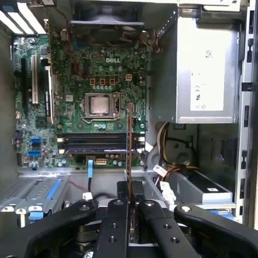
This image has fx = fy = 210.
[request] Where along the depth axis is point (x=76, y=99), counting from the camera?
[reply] 392 mm.
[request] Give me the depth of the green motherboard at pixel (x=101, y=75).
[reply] 394 mm.
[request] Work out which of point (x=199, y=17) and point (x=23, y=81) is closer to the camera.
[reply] Point (x=199, y=17).
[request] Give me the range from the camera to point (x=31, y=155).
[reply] 384 mm.
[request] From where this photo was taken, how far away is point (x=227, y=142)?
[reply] 284 mm.
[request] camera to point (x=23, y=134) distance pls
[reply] 383 mm.
